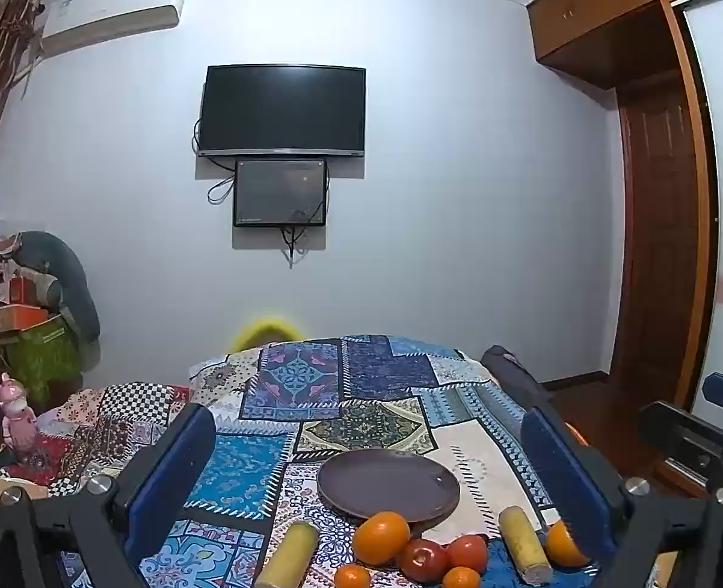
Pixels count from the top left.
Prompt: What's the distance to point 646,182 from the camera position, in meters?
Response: 1.689 m

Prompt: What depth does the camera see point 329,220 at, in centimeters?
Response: 163.0 cm

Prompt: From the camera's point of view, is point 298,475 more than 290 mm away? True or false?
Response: true

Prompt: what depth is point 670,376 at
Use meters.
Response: 1.540 m

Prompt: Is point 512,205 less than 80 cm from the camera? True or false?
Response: false

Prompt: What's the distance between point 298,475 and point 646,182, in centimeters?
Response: 238.6 cm

